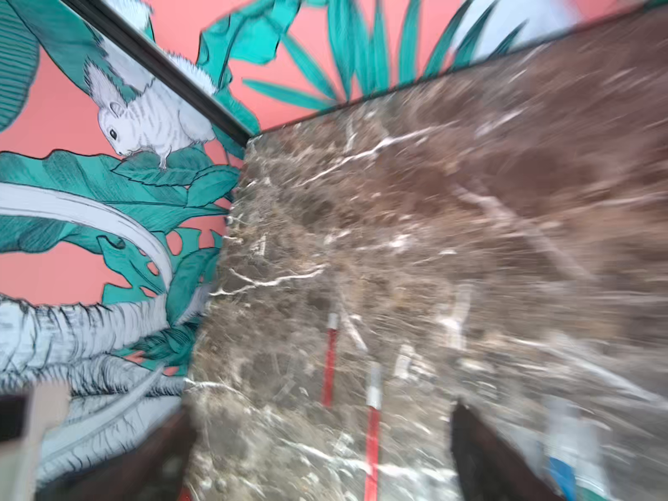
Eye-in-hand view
Could you estimate how far the black corner post near (165, 69) is from the camera? Answer in cm.
53.8 cm
Let me know the depth of the pink wall near (52, 122). Answer in cm.
40.4 cm
I want to know how far point (87, 289) is from the camera. Answer in cm.
44.1 cm
Do you think point (151, 336) or the blurred blue knife near (561, 472) is closer to the camera?
the blurred blue knife near (561, 472)
Pick the farther one: point (524, 72) or point (183, 425).
point (524, 72)
What distance separates the brown white-veined marble desk near (486, 218) from the camera? Answer in cm.
34.5 cm
